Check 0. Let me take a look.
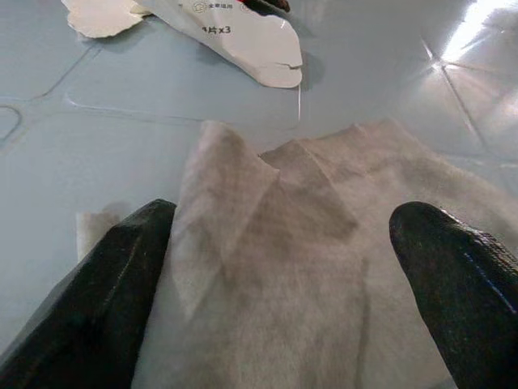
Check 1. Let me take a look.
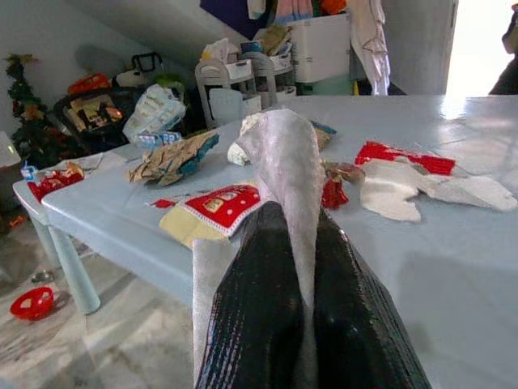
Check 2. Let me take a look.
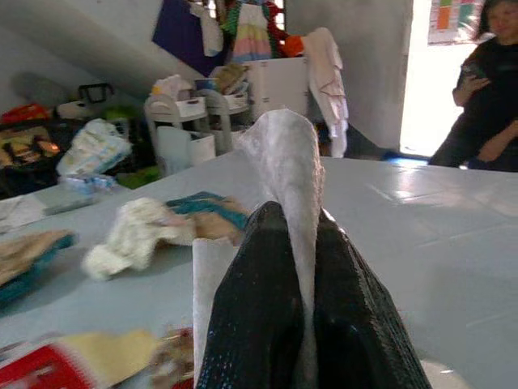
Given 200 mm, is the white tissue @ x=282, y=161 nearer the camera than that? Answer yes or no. yes
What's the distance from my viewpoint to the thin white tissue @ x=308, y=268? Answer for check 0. 102 mm
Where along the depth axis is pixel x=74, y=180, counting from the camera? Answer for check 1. 1231 mm
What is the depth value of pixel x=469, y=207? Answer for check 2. 477 mm
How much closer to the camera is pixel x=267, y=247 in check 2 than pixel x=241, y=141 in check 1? 52 mm
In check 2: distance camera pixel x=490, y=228 416 mm
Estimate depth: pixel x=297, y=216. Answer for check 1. 70 mm
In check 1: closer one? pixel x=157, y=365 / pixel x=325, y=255 pixel x=325, y=255
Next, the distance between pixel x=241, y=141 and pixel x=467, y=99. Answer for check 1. 817 mm
